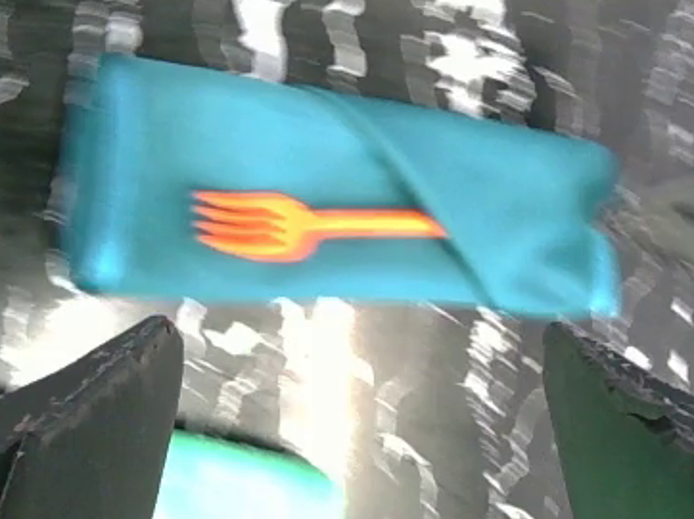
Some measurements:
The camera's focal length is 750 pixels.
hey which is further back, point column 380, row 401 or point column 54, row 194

Point column 380, row 401 is further away.

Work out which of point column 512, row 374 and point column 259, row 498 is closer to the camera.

point column 259, row 498

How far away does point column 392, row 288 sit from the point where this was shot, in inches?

Close to 12.2 in.

